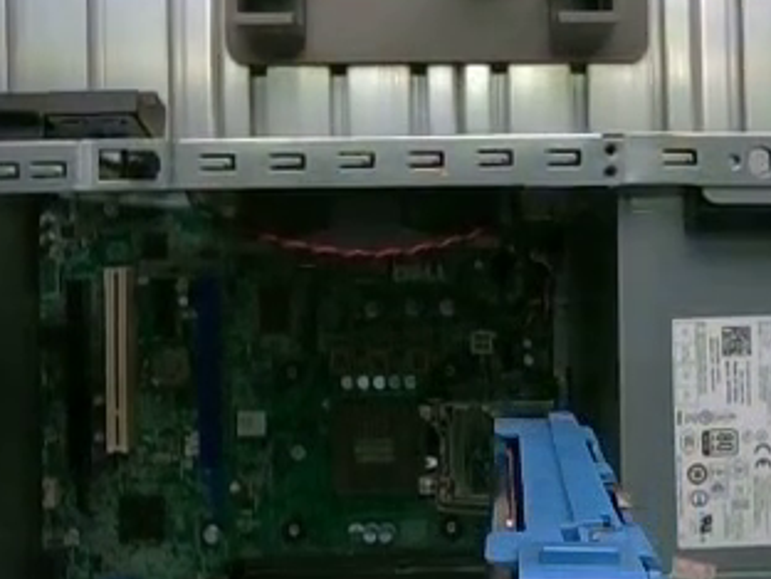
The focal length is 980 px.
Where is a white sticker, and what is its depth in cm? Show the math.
Location: (737, 441)
Endpoints: (734, 317), (740, 544)
Size in the image = √((740 - 734)² + (544 - 317)²) = 227 px
Actual size ≈ 7.7 cm
Distance from the camera = focal length × actual size / size in the image = 980 × 7.7 / 227 = 33.2 cm
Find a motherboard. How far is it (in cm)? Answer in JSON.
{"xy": [273, 404], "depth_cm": 46.6}
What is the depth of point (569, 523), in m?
0.16
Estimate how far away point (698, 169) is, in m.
0.32
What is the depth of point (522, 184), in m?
0.31
